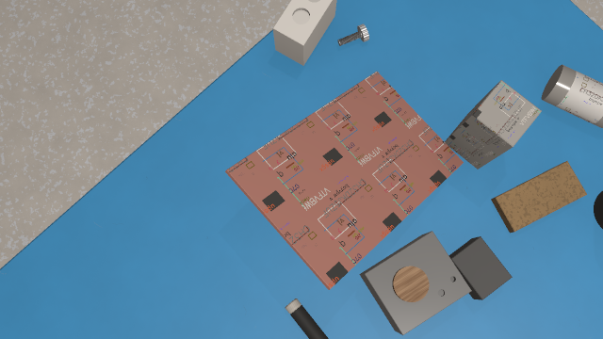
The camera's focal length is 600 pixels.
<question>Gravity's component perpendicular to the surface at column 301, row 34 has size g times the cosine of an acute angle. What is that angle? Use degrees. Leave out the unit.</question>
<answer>1</answer>
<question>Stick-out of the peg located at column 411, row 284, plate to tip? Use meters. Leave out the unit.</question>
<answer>0.008</answer>
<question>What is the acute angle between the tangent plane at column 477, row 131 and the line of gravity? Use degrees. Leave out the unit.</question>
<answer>0</answer>
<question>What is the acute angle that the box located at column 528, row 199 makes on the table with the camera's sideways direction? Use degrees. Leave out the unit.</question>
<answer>26</answer>
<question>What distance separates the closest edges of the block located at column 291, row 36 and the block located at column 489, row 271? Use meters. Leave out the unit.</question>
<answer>0.263</answer>
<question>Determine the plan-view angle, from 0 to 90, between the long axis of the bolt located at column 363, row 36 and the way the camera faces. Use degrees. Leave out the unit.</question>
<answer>68</answer>
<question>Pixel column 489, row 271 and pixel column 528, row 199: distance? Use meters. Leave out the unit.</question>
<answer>0.093</answer>
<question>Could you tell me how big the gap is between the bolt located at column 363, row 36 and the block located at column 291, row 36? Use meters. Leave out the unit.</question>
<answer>0.019</answer>
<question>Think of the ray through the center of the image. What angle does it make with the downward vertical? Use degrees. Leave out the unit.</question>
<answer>10</answer>
